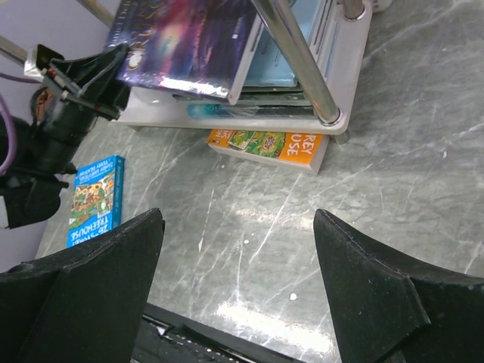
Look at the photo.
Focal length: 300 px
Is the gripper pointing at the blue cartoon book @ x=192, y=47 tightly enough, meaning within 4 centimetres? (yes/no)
No.
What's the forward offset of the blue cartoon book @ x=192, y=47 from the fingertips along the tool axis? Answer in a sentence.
The along-axis distance from the fingertips to the blue cartoon book @ x=192, y=47 works out to 24.1 centimetres.
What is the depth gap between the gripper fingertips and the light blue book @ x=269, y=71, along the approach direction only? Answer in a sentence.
The approach-axis offset between the TCP and the light blue book @ x=269, y=71 is 22.2 centimetres.
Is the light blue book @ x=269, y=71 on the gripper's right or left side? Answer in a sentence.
For alignment with the light blue book @ x=269, y=71, the direction of travel is right.
